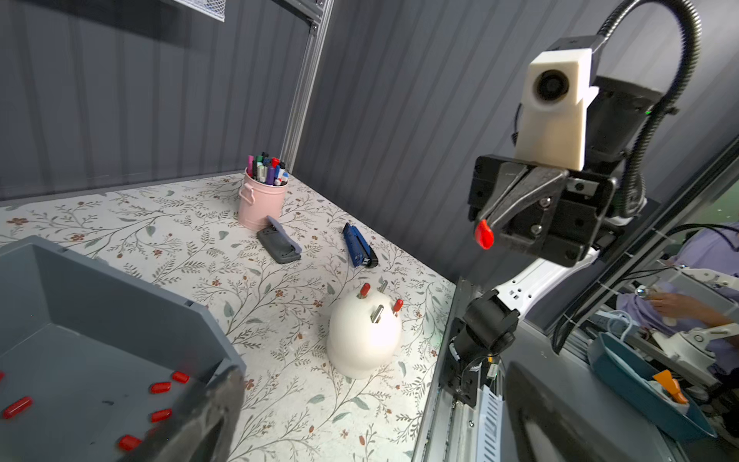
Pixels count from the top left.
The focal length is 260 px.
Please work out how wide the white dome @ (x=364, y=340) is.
113 mm
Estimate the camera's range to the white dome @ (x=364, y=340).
374 mm
